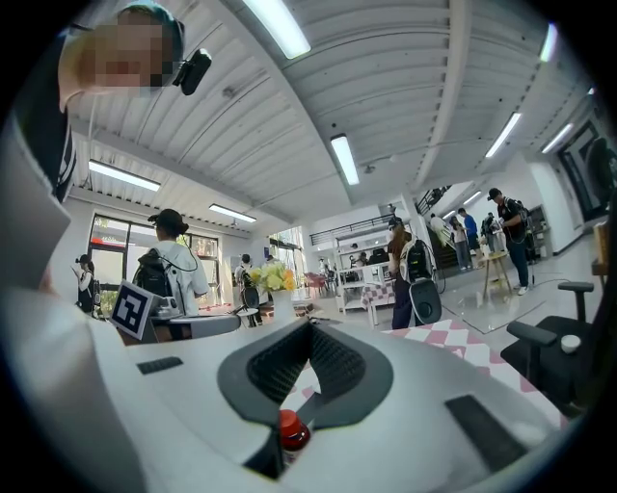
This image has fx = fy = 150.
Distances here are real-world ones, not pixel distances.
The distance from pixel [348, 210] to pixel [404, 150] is 205 cm.
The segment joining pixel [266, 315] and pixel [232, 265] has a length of 180 cm.
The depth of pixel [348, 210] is 390 cm.
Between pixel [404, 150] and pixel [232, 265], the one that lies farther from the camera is pixel [232, 265].
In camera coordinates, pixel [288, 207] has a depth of 381 cm.
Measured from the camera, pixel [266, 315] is 396 cm away.
